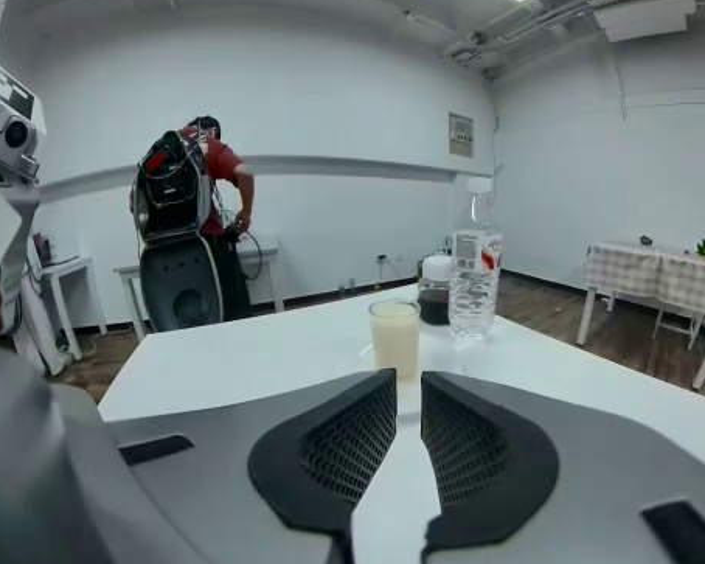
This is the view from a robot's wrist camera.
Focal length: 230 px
How far does the camera sit from the surface at (253, 254)?
Answer:
1.37 metres.
The surface at (444, 62) — depth?
Answer:
2.06 metres.
How much further from the camera does the surface at (430, 98) appear to be than the surface at (244, 350)?
Answer:
1.83 metres.
